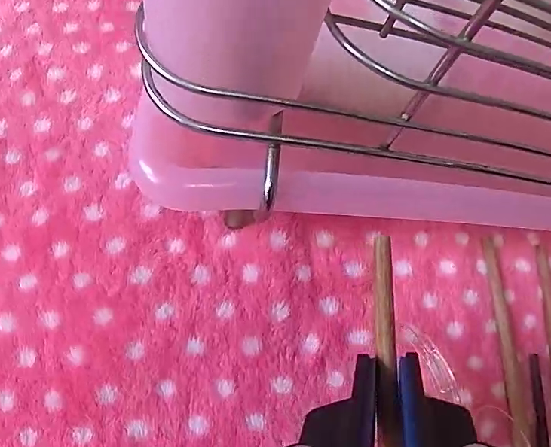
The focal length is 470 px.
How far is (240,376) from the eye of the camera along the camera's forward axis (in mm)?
158

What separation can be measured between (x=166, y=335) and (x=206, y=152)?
0.212ft

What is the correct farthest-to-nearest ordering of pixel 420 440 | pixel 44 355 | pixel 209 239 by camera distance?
pixel 209 239, pixel 44 355, pixel 420 440

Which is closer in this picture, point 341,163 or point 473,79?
point 341,163

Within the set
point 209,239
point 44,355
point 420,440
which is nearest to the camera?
point 420,440

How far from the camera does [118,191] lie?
0.584ft

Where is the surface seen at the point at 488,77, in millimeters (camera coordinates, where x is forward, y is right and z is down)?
(186, 93, -68)

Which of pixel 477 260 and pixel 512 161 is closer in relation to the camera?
pixel 512 161

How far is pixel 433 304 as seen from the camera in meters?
0.18

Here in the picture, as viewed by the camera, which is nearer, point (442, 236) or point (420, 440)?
point (420, 440)

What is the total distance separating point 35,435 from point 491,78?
0.23m

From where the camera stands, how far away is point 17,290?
0.16m

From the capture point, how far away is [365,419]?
0.290 feet

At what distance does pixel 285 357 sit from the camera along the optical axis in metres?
0.16

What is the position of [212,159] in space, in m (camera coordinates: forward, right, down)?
(0.152, -0.021, -0.021)

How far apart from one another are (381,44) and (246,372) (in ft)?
0.46

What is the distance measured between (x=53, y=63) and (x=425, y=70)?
16.9 cm

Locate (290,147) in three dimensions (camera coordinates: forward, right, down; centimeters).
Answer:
(15.5, 0.5, -2.5)

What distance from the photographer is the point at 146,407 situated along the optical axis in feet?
0.49

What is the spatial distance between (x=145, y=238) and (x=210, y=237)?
26 millimetres

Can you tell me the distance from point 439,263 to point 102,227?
139 mm

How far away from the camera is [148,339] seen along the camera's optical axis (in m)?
0.16

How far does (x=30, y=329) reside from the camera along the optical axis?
15.1 cm
